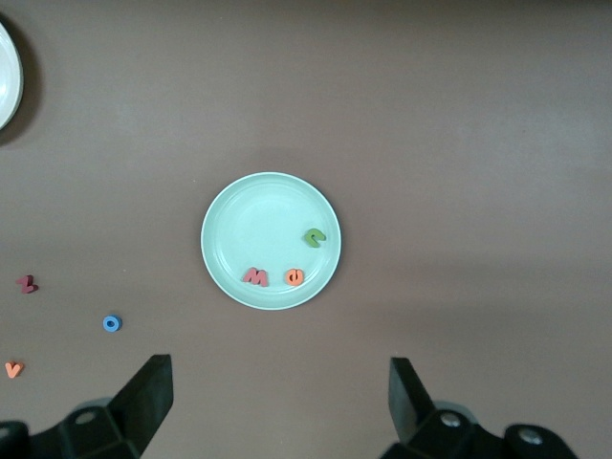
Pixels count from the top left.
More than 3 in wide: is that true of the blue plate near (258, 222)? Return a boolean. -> True
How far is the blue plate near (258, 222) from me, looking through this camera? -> 0.538 m.
